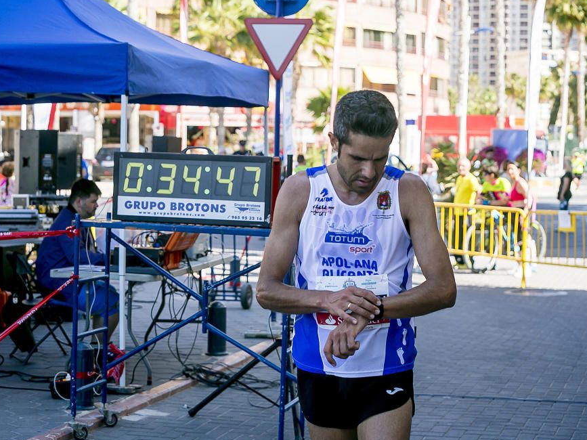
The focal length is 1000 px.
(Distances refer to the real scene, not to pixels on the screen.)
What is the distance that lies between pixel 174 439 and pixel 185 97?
569 centimetres

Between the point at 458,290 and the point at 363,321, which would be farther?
the point at 458,290

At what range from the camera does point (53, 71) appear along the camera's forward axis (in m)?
7.69

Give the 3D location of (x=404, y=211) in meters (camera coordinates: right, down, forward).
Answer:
(0.38, -0.03, 3.45)

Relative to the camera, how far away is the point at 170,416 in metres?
7.09

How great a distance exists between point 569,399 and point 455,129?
45.0 meters

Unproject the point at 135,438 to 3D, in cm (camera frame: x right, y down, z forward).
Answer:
(-102, 142, 649)

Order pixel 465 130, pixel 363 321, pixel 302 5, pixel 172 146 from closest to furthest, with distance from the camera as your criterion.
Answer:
pixel 363 321 → pixel 302 5 → pixel 172 146 → pixel 465 130

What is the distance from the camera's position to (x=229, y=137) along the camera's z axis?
212 ft

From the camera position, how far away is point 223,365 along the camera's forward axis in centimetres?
858

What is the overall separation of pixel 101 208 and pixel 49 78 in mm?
1589

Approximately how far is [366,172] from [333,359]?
62 cm

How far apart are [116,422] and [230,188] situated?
1.80 m

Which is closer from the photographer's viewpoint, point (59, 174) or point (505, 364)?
point (505, 364)

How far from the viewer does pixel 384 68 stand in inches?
2954

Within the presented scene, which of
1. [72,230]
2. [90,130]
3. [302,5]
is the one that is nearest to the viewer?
[72,230]

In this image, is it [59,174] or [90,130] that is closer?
[59,174]

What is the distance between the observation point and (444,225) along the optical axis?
1615 centimetres

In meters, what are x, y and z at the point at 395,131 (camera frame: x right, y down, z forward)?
(0.35, -0.30, 3.43)

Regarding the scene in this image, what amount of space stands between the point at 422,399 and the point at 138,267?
2.43 metres

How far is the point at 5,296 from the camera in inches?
393

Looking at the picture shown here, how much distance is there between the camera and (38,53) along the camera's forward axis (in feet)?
25.3

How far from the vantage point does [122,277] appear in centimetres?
764
